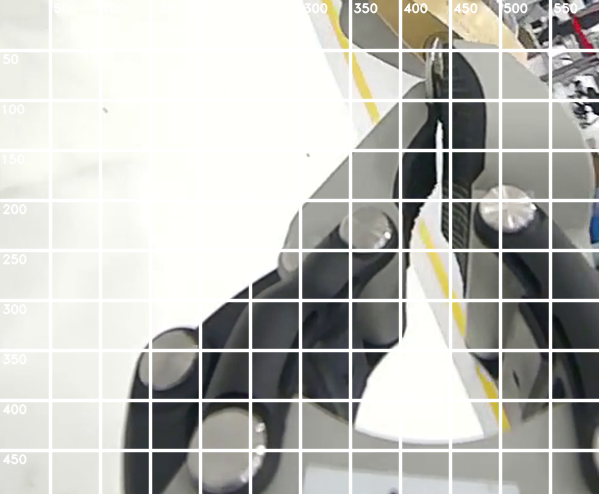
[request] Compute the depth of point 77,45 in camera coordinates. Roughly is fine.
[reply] 31 centimetres.
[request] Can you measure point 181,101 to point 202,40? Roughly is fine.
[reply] 6 centimetres.
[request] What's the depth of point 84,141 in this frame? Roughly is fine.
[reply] 31 centimetres.
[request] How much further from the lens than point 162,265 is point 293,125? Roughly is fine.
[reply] 13 centimetres.
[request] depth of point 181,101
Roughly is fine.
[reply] 36 centimetres.
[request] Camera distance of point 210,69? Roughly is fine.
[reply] 39 centimetres.
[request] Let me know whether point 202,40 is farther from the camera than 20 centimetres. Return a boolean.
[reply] True
